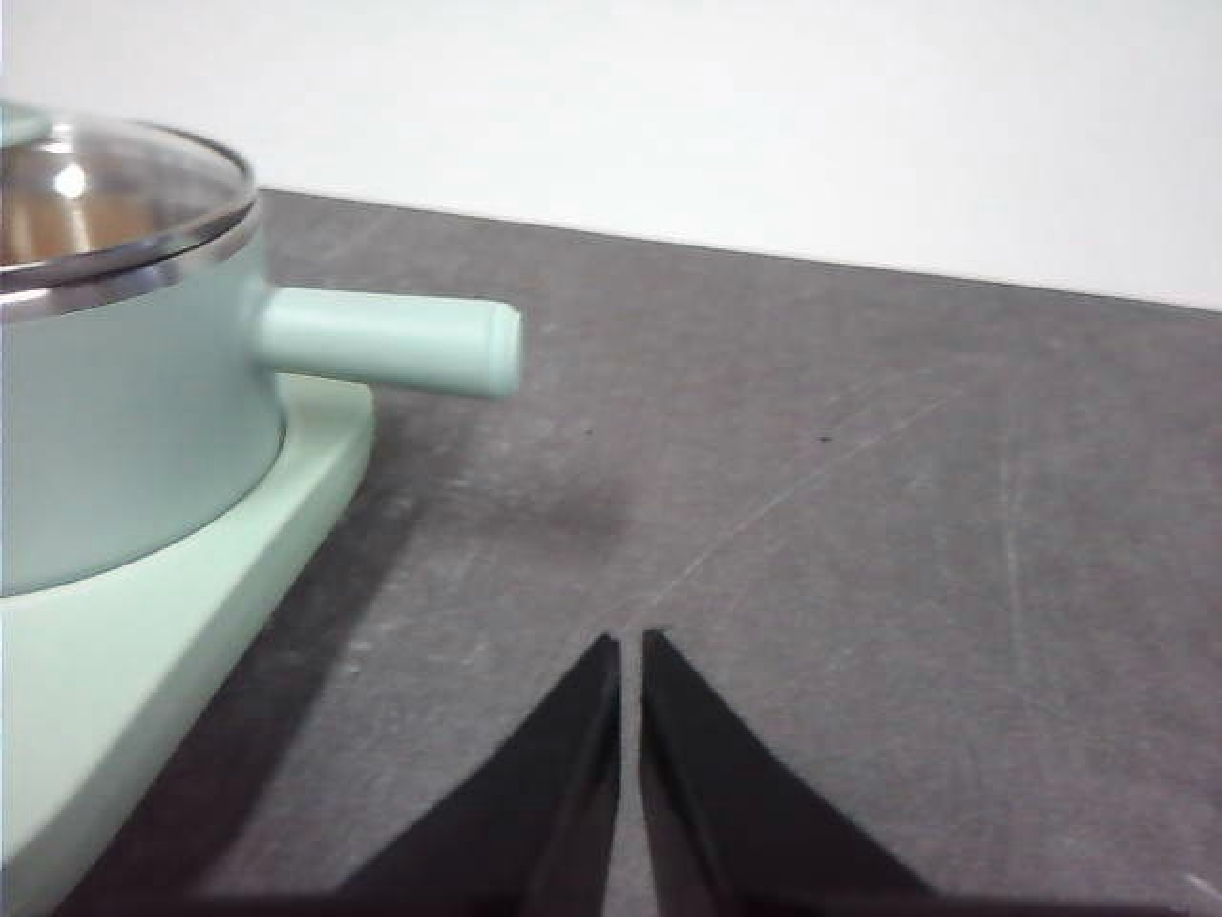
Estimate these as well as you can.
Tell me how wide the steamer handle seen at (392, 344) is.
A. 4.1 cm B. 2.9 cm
B

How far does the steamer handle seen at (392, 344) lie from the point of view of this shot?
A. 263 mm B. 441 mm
A

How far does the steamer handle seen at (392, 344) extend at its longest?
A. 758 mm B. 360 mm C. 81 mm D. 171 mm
C

